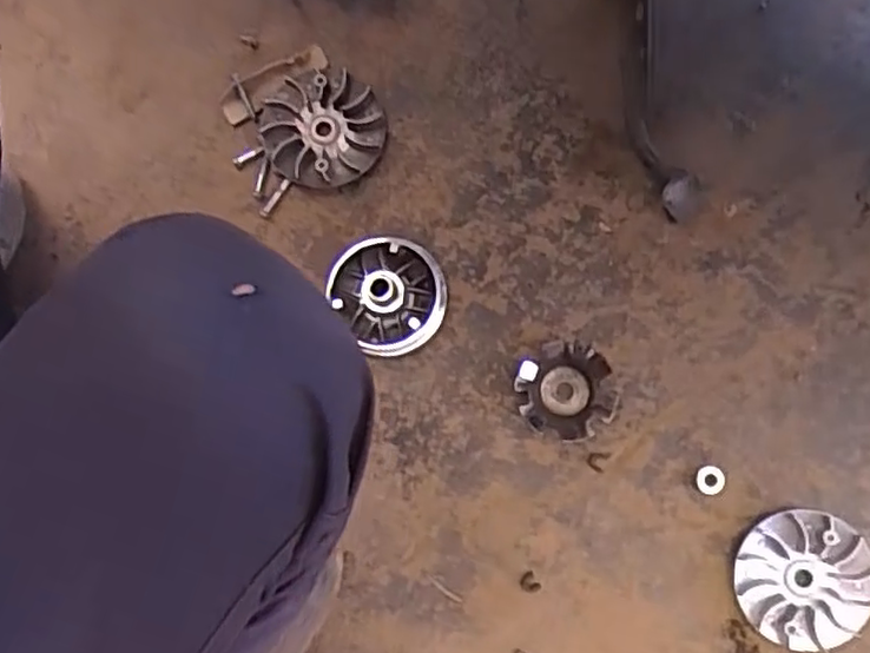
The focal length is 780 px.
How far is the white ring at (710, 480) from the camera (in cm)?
64.8
